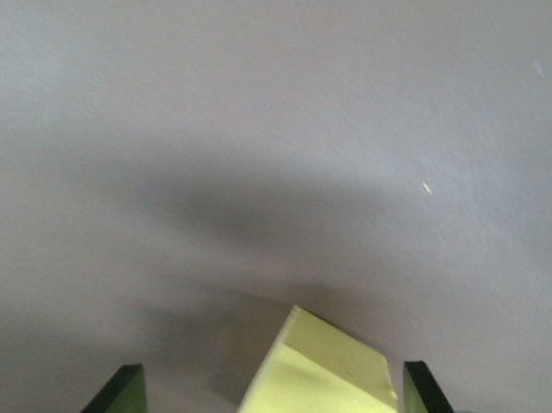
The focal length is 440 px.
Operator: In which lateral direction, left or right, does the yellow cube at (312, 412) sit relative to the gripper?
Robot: Hmm, right.
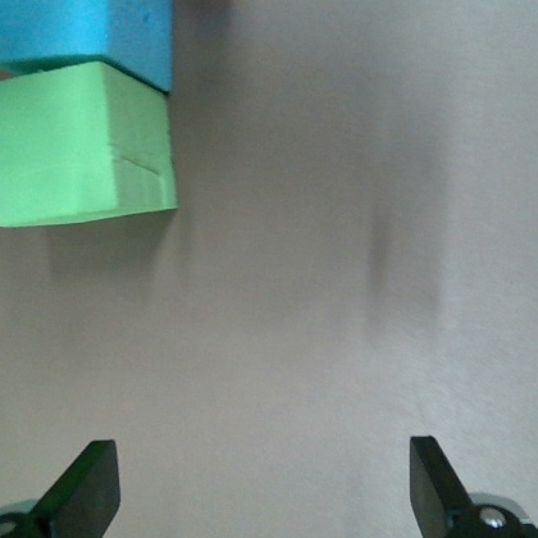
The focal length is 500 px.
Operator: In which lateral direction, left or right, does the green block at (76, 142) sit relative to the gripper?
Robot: Hmm, left.
